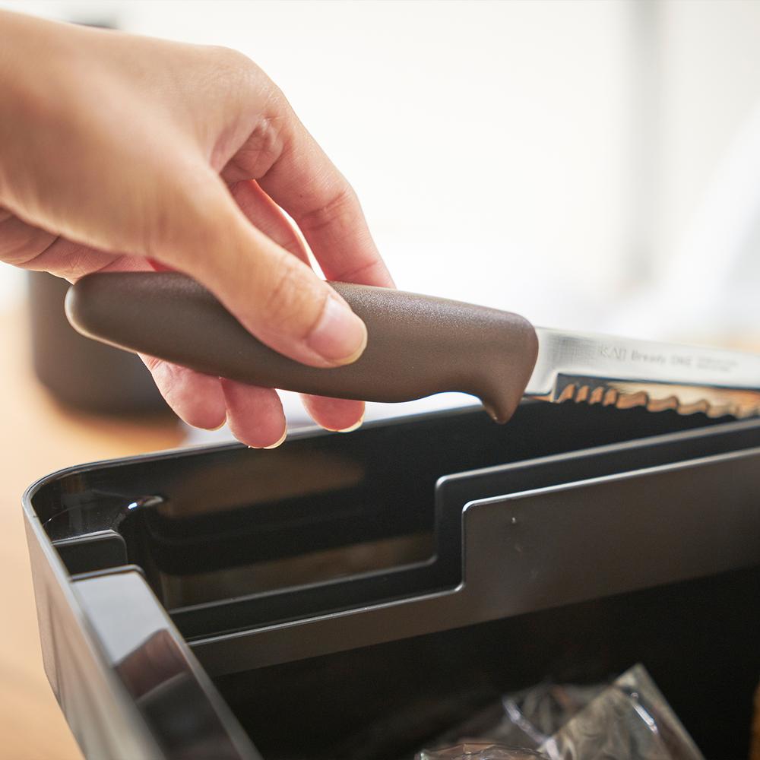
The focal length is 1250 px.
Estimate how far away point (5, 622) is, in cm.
45.5
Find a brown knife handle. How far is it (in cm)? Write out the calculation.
Location: (378, 375)
Opposite edges: (66, 310), (533, 363)
Size in pixels = √((533 − 66)² + (363 − 310)²) = 470 px
Real size ≈ 12.2 cm
Distance = focal length × real size / size in pixels = 1250 × 12.2 / 470 = 32.4 cm
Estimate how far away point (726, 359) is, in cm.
38.1
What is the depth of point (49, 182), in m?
0.300
